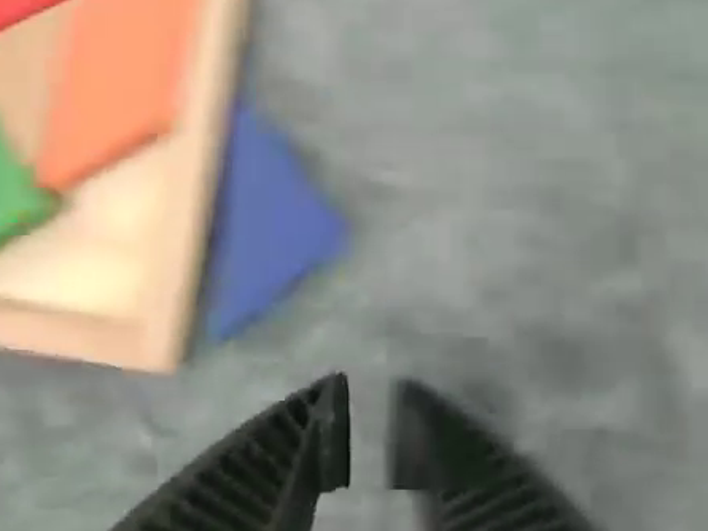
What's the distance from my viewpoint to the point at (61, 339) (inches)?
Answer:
7.0 inches
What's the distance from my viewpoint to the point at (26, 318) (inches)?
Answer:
6.9 inches
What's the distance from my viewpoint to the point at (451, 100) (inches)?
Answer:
8.3 inches
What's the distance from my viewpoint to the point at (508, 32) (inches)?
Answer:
8.6 inches
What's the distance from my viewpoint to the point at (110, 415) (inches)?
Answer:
7.2 inches
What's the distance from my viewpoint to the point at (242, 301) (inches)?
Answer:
7.3 inches
